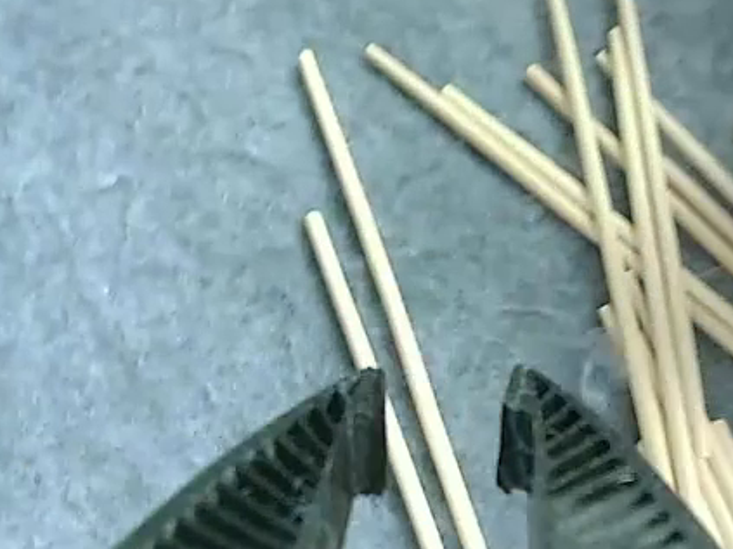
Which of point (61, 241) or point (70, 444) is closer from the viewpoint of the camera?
point (70, 444)

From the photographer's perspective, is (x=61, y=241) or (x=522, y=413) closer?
(x=522, y=413)

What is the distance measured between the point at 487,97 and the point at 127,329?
0.140 meters

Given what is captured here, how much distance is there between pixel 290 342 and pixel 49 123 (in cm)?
11.4

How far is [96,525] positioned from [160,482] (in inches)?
0.77

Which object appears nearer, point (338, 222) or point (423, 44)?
point (338, 222)

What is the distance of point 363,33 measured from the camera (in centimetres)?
27.9

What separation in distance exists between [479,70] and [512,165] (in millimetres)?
42

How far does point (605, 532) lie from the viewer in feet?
0.290

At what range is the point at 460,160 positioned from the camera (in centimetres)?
26.0

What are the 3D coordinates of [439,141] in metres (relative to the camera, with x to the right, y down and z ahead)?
(0.025, -0.045, 0.263)

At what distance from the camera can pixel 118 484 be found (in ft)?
0.754

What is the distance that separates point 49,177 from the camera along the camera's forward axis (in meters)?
0.265

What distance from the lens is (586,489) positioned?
9.5 cm

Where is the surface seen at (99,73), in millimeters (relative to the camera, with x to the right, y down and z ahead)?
(-92, -70, 278)

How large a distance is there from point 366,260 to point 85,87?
116mm

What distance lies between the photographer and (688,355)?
0.730 ft

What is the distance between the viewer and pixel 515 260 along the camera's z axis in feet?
0.808

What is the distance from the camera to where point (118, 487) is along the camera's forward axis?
22.9 centimetres

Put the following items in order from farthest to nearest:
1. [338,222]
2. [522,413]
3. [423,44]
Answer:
[423,44], [338,222], [522,413]

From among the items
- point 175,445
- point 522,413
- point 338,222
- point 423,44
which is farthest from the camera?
point 423,44

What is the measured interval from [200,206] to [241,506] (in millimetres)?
174

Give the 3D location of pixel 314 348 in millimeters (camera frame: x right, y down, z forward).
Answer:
(-16, 23, 240)
